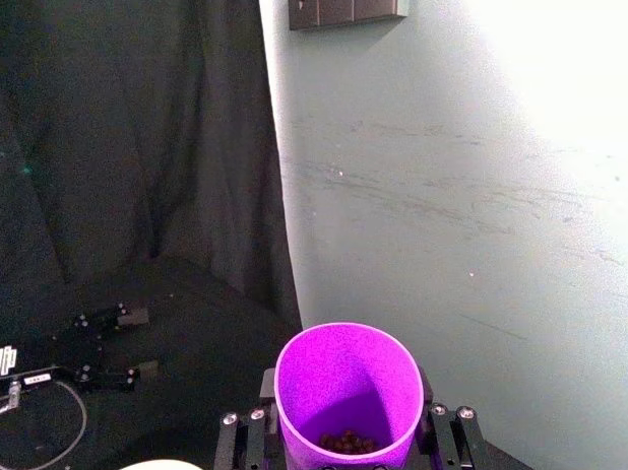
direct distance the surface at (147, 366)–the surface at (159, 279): 412 mm.
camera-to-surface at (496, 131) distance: 621 mm.
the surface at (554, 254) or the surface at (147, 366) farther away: The surface at (554, 254).
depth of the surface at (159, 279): 810 mm.
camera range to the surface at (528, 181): 606 mm.
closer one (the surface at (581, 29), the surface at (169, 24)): The surface at (581, 29).
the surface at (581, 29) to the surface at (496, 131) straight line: 163 mm.
